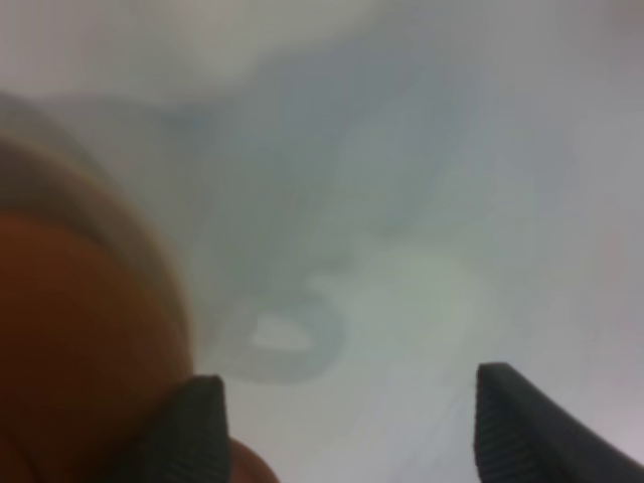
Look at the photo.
The distance between the camera and point (105, 35) comes out to 15.7 centimeters.
Point (497, 260) and point (570, 114) sit about 5.1 centimeters from each other.
By my estimate, point (165, 126) is 16.7 centimeters from the camera.
The distance from the camera to point (542, 108) is 18.9 centimeters.
Between point (323, 25) and point (277, 284), the distance is 7.6 centimeters.
Point (277, 284) lies at roughly 18.6 centimeters from the camera.
